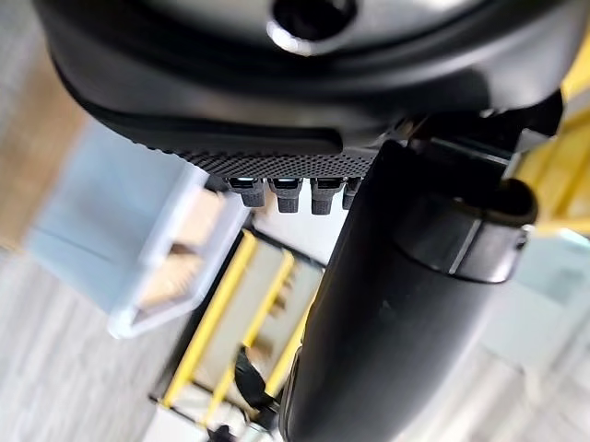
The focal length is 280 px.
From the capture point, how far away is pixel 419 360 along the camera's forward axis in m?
0.064

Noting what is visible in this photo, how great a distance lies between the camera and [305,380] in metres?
0.083

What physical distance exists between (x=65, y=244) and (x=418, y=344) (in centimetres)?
74.3

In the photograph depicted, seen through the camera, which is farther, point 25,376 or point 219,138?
point 25,376

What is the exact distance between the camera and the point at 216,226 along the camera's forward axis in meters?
0.931

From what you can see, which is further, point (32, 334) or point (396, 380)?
point (32, 334)

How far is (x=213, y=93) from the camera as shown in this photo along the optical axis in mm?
47

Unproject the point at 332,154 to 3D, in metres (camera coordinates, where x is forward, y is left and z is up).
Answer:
(0.062, -0.006, 0.018)

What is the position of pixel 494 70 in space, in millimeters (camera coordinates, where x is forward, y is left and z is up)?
(40, -27, 24)

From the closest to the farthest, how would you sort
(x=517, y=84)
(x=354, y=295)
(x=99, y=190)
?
(x=517, y=84)
(x=354, y=295)
(x=99, y=190)

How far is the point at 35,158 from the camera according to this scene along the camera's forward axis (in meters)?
0.610

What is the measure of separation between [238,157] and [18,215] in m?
0.807

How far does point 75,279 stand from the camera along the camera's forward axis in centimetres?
58.1

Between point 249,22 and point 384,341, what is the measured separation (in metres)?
0.065

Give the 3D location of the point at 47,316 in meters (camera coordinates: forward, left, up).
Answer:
(0.963, 0.880, -0.281)

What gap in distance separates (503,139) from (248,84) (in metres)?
0.045

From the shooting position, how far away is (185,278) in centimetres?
86.8

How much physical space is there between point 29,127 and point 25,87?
8.9 centimetres

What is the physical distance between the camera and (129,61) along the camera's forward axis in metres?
0.043

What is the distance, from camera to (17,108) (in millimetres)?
612

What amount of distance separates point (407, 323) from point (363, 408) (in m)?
0.032

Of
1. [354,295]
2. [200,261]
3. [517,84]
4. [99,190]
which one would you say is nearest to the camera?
[517,84]

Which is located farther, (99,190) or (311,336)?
(99,190)
